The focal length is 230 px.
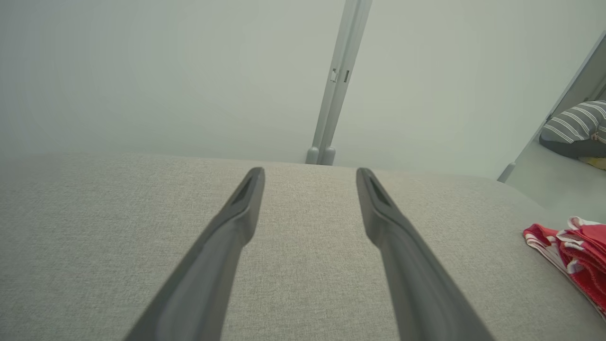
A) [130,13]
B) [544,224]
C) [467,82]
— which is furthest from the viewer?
[467,82]

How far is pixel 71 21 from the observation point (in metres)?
0.458

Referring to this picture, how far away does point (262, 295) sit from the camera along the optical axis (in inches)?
8.34

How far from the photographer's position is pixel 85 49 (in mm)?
492

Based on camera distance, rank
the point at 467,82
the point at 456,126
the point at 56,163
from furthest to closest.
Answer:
the point at 456,126 → the point at 467,82 → the point at 56,163

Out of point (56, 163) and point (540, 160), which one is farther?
point (540, 160)

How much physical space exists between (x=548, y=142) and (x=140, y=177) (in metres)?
3.237

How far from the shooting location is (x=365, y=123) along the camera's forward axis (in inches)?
30.28

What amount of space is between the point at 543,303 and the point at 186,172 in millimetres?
499

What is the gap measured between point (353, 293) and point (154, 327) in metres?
0.219

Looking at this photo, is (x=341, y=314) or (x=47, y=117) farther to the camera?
(x=47, y=117)

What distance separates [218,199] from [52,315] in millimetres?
179

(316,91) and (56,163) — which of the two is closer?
(56,163)

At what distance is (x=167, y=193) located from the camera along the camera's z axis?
0.297m

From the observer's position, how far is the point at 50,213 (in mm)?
240

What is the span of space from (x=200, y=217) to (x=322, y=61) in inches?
20.54

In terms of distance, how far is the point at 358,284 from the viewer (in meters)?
0.238

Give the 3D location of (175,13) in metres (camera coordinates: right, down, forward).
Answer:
(-0.280, -0.331, 0.499)

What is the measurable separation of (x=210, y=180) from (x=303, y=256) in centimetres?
17.7

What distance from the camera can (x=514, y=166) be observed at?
102.8 centimetres

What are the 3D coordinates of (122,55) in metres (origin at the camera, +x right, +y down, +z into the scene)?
(-0.414, -0.248, 0.516)

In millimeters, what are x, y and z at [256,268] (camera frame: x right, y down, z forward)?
(-47, 107, 232)

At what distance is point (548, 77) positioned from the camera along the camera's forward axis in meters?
0.814
